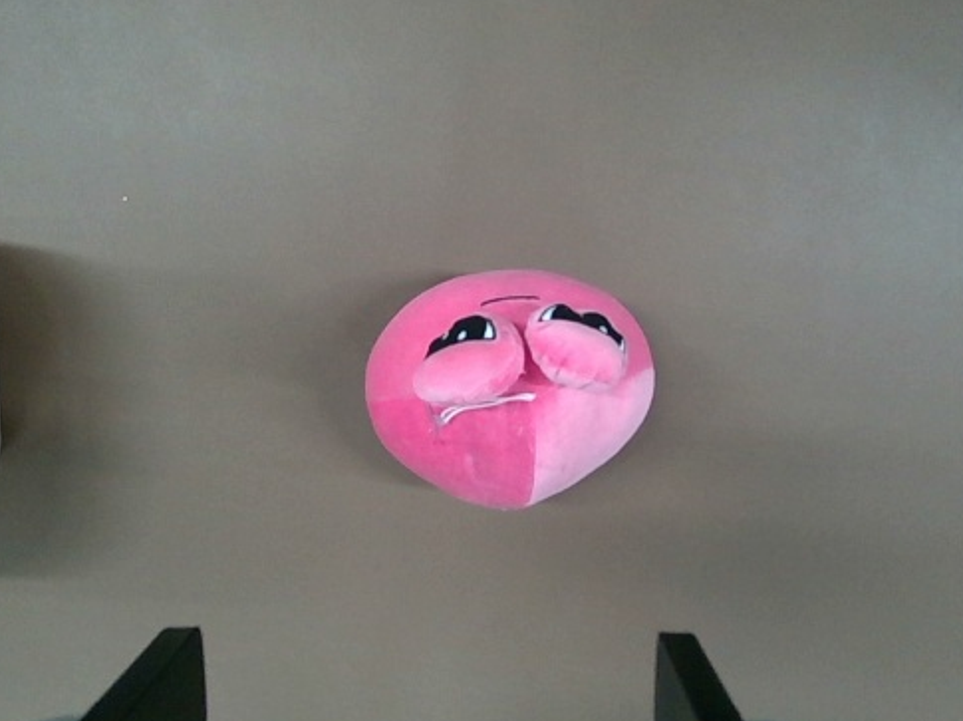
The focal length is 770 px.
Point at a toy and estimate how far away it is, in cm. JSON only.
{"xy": [509, 380], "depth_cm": 38.8}
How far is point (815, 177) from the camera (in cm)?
55.4
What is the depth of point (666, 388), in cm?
58.1
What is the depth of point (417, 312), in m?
0.473
